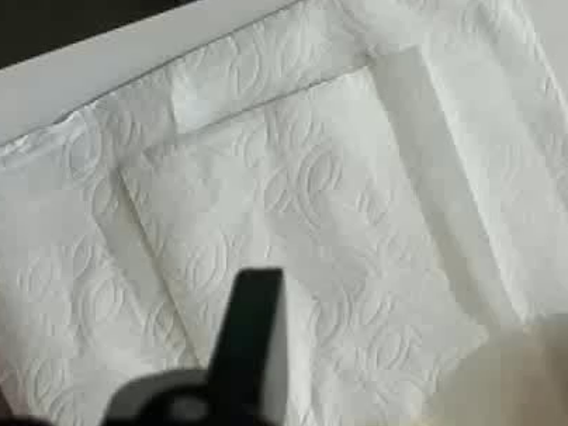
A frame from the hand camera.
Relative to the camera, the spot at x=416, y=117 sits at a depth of 559 millimetres.
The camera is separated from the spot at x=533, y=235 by 561 millimetres.
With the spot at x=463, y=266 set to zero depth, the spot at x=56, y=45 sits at 788 millimetres.
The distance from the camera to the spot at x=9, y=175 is 590 millimetres.
